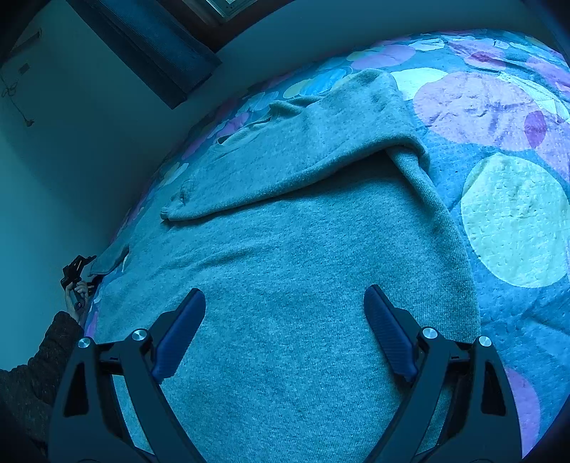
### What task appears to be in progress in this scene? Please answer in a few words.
Folding a garment

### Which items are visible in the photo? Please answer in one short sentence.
The photo shows a partly folded garment, patterned bedding, black gripper fingers, a wall, a curtain, part of a window, and a dark sleeve with another device at the left edge.

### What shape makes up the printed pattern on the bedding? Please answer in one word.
Circles

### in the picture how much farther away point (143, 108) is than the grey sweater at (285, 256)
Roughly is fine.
648 millimetres

